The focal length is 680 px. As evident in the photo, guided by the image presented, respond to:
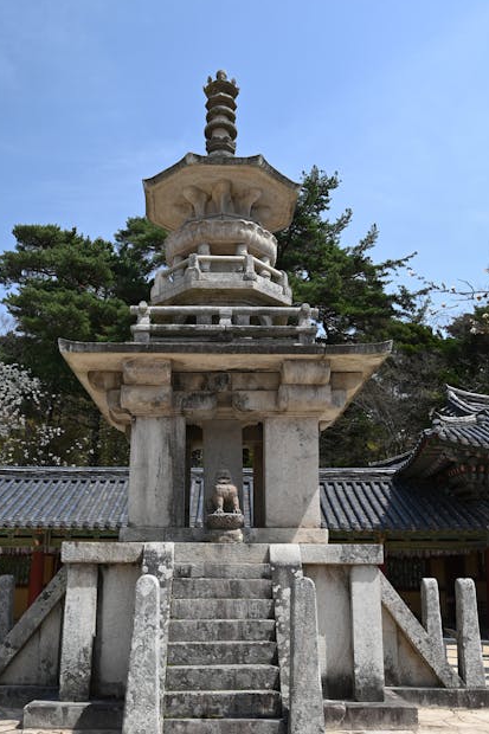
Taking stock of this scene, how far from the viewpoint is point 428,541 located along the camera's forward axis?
1624 centimetres

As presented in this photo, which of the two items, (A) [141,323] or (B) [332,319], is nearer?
(A) [141,323]

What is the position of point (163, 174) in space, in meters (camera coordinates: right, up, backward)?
(-1.11, 2.64, -9.44)

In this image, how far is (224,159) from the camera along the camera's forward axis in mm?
9176

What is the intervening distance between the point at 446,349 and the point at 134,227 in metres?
14.8

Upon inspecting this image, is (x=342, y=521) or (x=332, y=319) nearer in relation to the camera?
(x=342, y=521)

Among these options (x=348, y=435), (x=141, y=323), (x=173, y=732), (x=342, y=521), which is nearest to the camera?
(x=173, y=732)

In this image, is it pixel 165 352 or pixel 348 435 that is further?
pixel 348 435

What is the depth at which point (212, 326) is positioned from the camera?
8.08 m

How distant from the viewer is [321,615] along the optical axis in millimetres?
6683

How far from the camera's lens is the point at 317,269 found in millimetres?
28056

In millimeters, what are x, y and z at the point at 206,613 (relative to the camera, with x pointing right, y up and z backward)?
(-344, -2244, -6117)

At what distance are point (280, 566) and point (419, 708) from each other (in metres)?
2.17

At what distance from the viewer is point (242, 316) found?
9.25 m

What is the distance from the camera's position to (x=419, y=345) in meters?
29.5

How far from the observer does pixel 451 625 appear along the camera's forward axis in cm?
1656

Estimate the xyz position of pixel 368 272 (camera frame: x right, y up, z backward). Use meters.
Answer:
(5.21, 3.94, -28.94)

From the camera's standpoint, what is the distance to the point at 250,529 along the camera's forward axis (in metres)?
7.63

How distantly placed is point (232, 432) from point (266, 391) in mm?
879

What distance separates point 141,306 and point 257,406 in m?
1.83

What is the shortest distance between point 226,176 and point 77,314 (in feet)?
57.6

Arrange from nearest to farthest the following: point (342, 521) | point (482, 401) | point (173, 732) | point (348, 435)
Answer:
point (173, 732) → point (342, 521) → point (482, 401) → point (348, 435)

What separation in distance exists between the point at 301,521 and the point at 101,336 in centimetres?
1960
